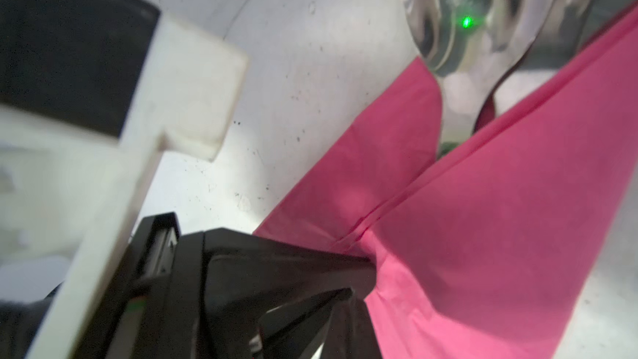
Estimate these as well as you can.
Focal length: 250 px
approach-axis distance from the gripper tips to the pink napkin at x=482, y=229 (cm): 1.1
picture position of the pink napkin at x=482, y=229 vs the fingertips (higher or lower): higher
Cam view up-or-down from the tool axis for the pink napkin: up
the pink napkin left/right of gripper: right
